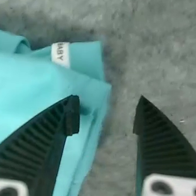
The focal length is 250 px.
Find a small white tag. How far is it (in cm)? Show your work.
Location: (58, 53)
Edges: (59, 42), (61, 64)
Size in the image = sqrt((61 - 59)**2 + (64 - 42)**2) = 22 px
Real size ~ 1.3 cm
Distance from the camera = focal length * real size / size in the image = 250 * 1.3 / 22 = 14.8 cm
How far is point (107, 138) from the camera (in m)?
0.183
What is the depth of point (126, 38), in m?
0.162
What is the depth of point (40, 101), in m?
0.139
